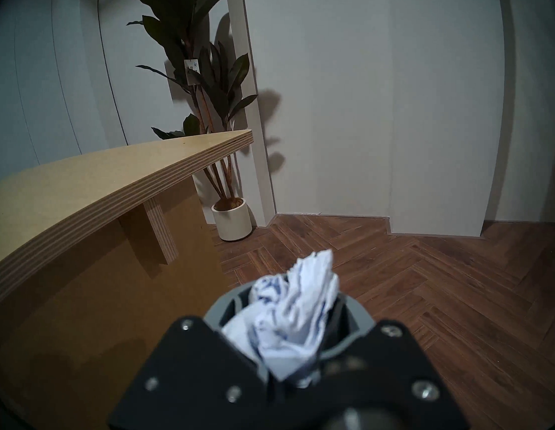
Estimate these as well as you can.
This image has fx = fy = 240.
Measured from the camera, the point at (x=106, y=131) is 1.84 metres away.
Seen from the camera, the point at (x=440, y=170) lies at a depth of 1.12 metres.
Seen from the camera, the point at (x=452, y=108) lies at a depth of 0.98 metres.
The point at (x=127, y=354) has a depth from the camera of 0.25 metres.
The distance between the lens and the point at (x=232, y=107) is 1.33 metres.
